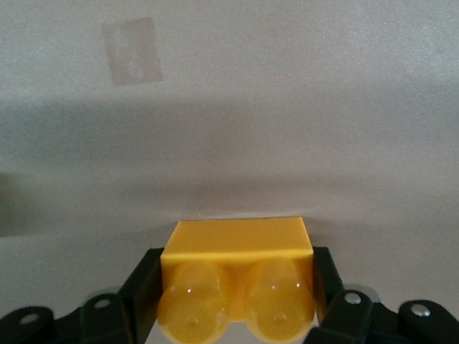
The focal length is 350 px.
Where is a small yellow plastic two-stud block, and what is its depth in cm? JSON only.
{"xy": [229, 270], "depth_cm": 14.0}
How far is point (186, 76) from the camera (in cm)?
16.6
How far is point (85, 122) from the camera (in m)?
0.167
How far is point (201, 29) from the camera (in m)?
0.164
